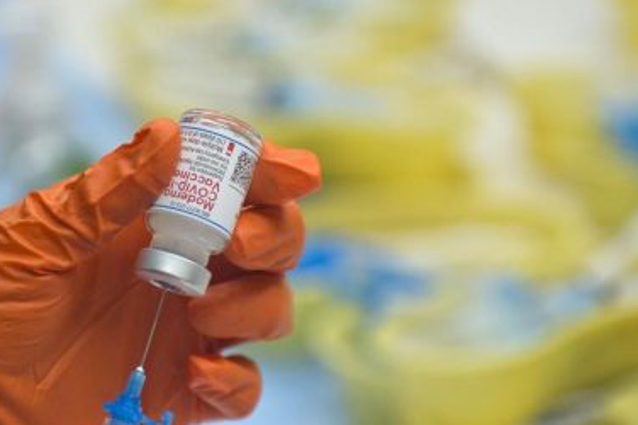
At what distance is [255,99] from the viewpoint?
2159 millimetres

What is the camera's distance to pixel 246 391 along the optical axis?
3.23ft

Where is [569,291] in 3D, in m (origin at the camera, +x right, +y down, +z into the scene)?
(0.25, 0.08, 1.69)

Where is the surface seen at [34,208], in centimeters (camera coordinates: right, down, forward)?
(-15, 0, 92)

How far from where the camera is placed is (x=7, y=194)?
160cm

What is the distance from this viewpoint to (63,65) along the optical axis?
261 centimetres

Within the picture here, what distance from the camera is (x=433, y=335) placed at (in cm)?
164

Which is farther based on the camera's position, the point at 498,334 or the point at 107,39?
the point at 107,39

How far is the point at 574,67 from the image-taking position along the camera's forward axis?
260 cm

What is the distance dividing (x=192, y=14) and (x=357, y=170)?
52 centimetres

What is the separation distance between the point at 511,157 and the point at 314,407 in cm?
74

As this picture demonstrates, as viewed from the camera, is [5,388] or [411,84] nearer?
[5,388]

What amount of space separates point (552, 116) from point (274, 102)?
383 mm

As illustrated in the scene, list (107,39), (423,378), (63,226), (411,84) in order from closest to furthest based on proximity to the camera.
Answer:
(63,226) < (423,378) < (411,84) < (107,39)

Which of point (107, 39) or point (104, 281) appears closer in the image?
point (104, 281)

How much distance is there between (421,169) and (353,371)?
0.56 meters

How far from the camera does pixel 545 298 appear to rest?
1690 mm

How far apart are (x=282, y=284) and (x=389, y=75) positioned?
1351mm

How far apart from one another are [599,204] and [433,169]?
0.22 metres

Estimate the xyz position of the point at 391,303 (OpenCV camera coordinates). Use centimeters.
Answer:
(7, 9, 174)

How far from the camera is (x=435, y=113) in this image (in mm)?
2193

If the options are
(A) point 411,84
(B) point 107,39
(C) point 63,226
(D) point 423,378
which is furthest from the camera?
(B) point 107,39

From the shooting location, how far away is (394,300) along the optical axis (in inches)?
68.9
